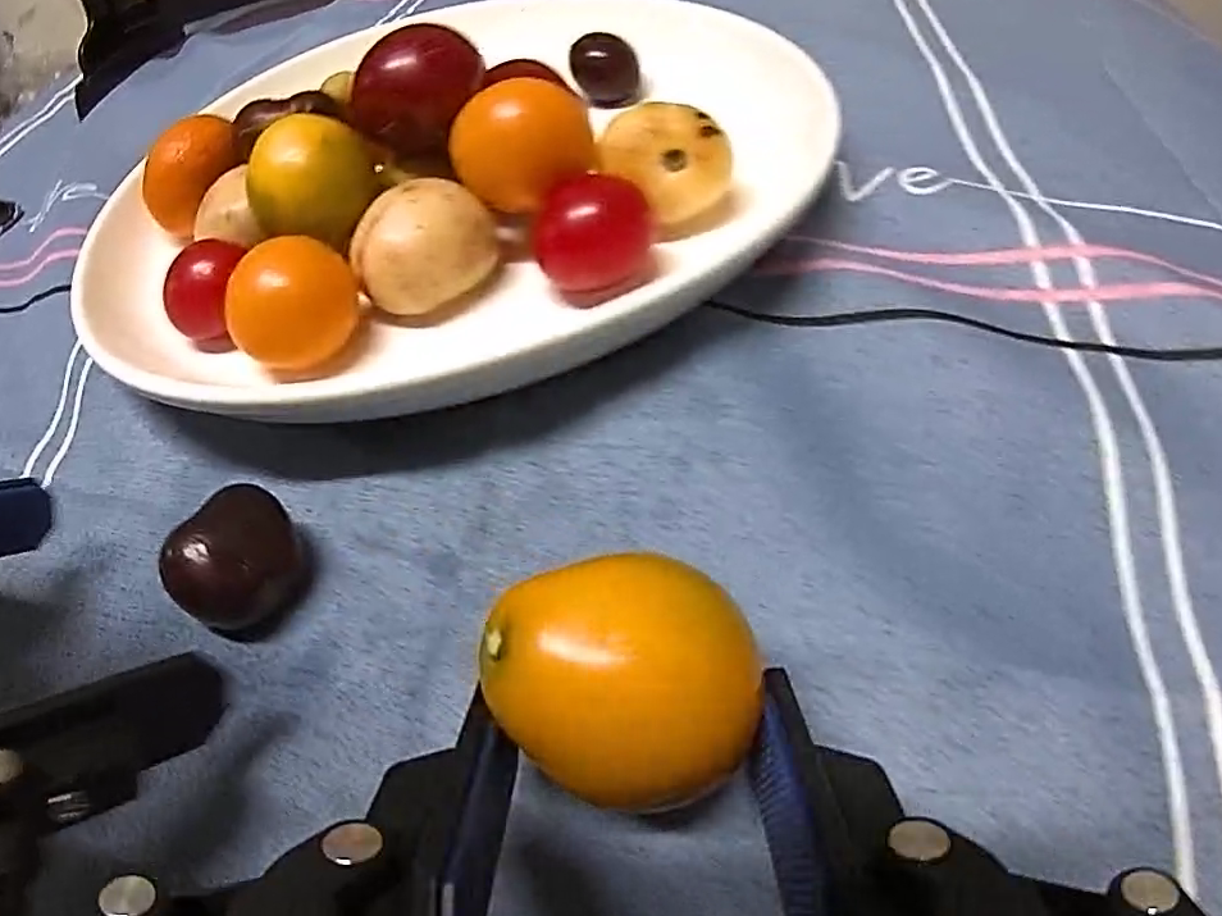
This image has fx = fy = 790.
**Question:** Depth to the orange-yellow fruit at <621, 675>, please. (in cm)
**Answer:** 9.5 cm or so.

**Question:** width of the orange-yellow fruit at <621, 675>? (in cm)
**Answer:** 3.6 cm, roughly.

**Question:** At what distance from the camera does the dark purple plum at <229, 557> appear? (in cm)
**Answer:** About 14.4 cm from the camera.

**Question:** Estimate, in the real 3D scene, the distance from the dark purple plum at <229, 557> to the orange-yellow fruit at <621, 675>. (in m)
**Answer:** The distance is about 0.095 m.

